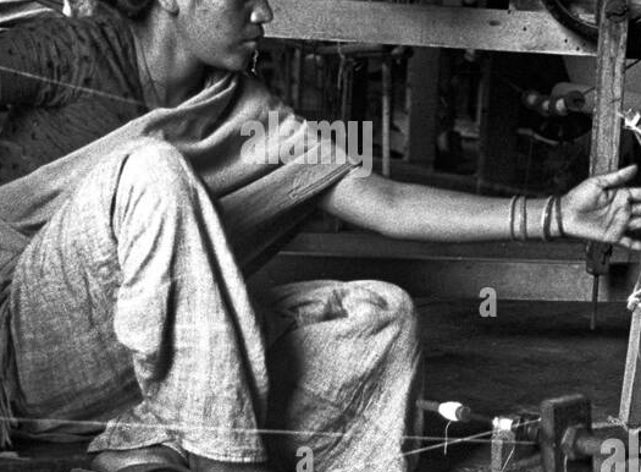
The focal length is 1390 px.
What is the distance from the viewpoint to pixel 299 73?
28.7 ft

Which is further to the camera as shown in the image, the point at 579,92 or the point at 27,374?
the point at 579,92

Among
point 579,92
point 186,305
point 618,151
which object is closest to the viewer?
point 186,305

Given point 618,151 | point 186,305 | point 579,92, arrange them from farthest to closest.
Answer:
point 579,92
point 618,151
point 186,305

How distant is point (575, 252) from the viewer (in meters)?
4.24

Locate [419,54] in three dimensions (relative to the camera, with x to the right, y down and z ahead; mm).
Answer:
(532, -978, 7472)

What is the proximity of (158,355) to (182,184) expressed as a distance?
27 cm

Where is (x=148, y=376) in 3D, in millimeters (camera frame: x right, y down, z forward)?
(-271, 219, 2185)

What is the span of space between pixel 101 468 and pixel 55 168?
1.68 feet

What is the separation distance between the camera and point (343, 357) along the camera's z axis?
2450 millimetres

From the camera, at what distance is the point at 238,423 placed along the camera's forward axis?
7.20 ft

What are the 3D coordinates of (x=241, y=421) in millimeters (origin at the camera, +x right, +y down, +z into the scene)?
(-125, 291, 2194)

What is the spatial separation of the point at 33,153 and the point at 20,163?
3cm

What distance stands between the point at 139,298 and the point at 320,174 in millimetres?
512

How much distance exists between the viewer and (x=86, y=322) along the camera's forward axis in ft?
7.50

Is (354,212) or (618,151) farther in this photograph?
(618,151)

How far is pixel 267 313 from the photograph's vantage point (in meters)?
2.47

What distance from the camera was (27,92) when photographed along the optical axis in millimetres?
2380

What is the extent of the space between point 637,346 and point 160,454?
0.91m

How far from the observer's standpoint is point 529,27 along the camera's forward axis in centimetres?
362

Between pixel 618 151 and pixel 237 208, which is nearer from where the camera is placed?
pixel 237 208

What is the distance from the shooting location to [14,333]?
7.73ft

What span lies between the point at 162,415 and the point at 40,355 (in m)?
0.26
